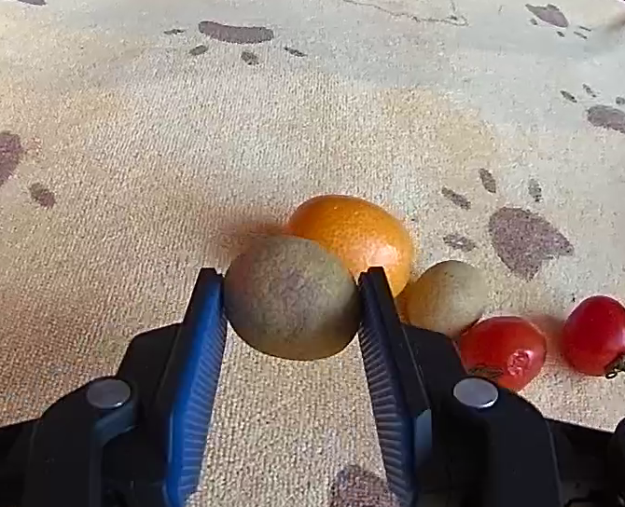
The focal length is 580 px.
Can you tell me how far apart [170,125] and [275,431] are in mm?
135

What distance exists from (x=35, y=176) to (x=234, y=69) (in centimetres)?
10.9

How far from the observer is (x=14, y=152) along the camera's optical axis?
207mm

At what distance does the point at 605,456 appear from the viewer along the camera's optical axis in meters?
0.075

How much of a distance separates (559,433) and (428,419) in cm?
2.1

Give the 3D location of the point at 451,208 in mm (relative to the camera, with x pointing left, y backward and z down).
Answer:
(-60, -244, -18)

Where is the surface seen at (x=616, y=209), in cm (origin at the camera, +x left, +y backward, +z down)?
(-15.8, -26.9, -1.7)

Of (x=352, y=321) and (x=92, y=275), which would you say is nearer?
(x=352, y=321)

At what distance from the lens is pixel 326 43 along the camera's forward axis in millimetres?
307

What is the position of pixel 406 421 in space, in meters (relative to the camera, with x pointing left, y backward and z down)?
(-0.014, -0.082, 0.025)

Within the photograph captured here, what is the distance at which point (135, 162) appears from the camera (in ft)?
0.714

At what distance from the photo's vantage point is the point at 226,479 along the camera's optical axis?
150mm

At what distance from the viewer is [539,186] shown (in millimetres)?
267

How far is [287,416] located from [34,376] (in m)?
0.076

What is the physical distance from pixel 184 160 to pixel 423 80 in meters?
0.145

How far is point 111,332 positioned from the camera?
0.560 ft

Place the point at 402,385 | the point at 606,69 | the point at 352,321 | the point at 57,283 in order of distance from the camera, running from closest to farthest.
the point at 402,385 → the point at 352,321 → the point at 57,283 → the point at 606,69

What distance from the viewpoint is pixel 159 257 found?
194 millimetres

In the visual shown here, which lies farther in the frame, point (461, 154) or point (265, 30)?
point (265, 30)

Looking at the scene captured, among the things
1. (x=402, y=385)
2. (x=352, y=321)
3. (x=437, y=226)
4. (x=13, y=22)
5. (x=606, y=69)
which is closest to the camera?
(x=402, y=385)

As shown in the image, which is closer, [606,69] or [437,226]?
[437,226]

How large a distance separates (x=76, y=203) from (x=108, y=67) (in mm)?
83

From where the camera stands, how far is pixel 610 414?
18.8 cm
